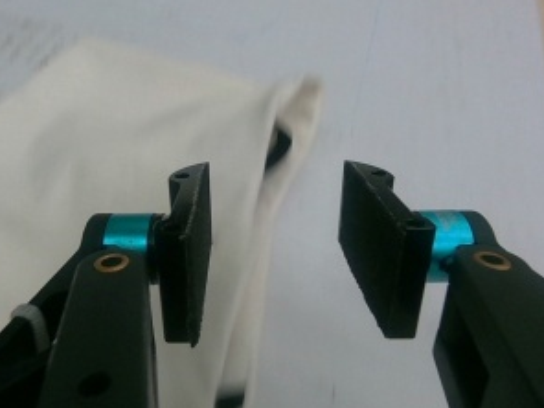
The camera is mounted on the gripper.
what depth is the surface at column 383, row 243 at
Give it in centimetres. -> 8.8 centimetres
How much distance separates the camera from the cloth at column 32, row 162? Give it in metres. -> 0.201 metres
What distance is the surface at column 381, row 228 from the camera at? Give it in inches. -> 3.5 inches
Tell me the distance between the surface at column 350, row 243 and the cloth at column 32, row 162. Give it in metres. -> 0.177 metres
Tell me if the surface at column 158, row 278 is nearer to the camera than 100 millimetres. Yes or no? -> yes
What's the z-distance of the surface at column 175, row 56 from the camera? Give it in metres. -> 0.263 metres
